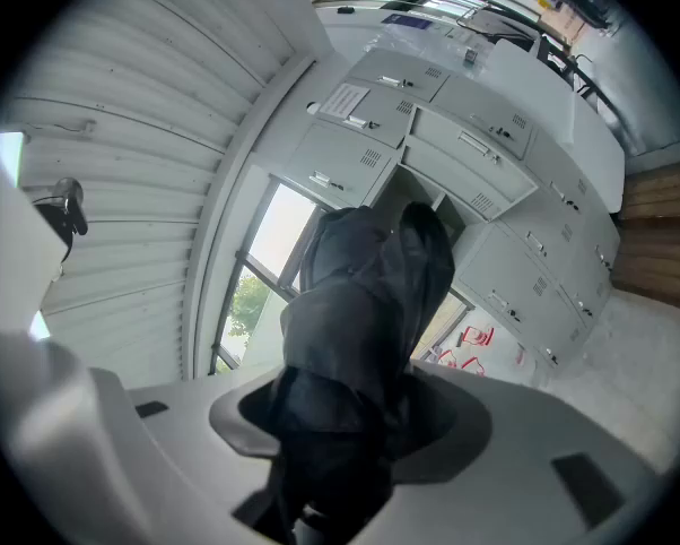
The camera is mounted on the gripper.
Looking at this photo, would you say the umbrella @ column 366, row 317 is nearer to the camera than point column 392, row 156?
yes
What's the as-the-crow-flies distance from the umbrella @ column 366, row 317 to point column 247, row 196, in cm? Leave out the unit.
179.5
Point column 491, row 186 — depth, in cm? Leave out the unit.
38.0
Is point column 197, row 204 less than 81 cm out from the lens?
no
